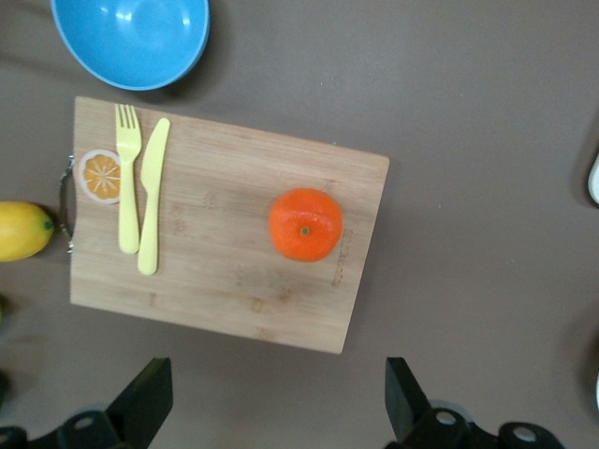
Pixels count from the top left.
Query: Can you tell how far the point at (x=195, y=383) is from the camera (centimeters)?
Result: 46.4 centimeters
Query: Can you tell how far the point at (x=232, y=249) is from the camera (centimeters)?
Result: 40.6 centimeters
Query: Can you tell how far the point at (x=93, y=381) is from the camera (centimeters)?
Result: 46.7 centimeters
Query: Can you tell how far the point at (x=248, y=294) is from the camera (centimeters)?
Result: 41.9 centimeters
